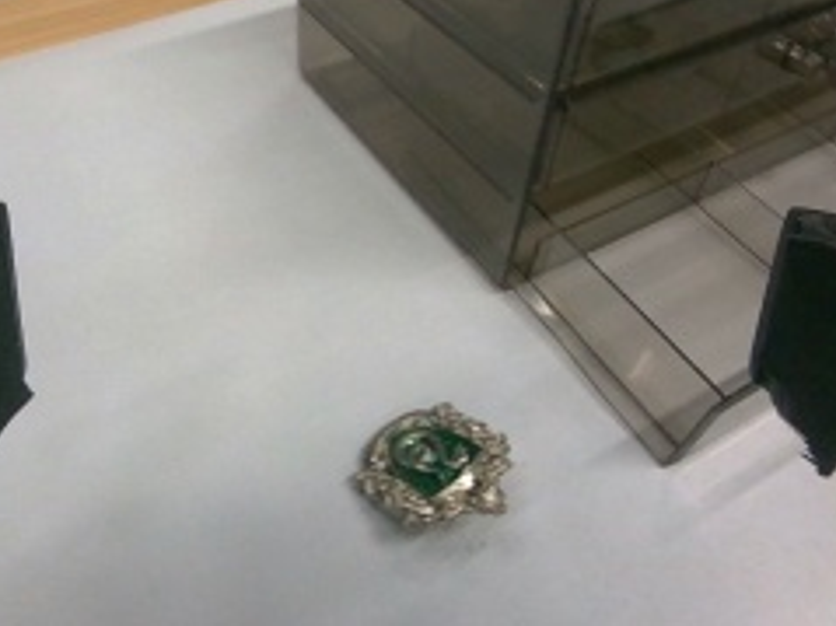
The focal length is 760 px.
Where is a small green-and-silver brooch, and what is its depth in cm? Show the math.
Position in the image: (435, 456)
Edge pixels: (354, 480), (509, 451)
Apparent size = √((509 - 354)² + (480 - 451)²) = 158 px
True size ≈ 3.8 cm
Depth = focal length · true size / apparent size = 760 · 3.8 / 158 = 18.3 cm
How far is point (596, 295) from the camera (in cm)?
20.3
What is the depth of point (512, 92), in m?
0.196
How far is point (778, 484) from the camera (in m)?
0.190
